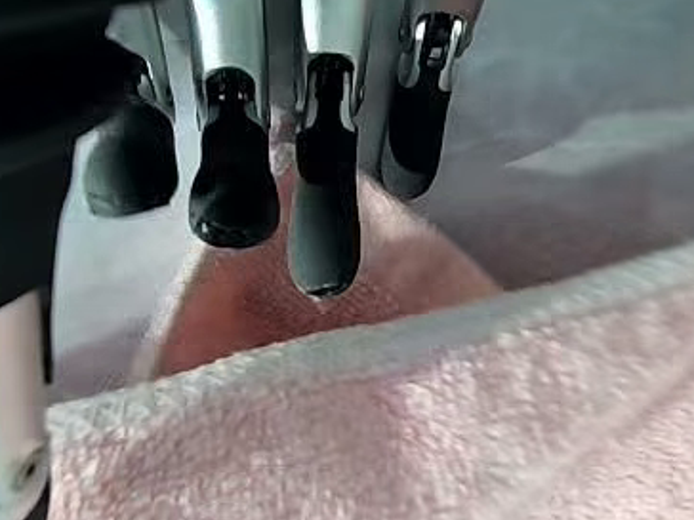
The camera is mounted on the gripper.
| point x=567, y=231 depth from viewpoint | 217 mm |
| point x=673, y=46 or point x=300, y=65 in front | point x=300, y=65 |
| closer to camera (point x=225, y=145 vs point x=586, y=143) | point x=225, y=145 |
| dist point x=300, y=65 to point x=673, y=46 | 139 mm |
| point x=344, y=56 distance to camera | 124 mm |
